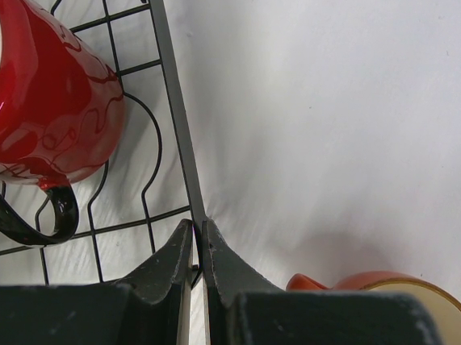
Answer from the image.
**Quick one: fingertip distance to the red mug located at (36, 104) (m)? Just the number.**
0.084

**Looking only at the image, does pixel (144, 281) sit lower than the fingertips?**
yes

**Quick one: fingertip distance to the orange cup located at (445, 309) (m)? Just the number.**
0.113

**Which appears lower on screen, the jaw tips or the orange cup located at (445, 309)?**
the orange cup located at (445, 309)

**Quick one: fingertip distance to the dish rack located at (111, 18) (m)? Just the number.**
0.162

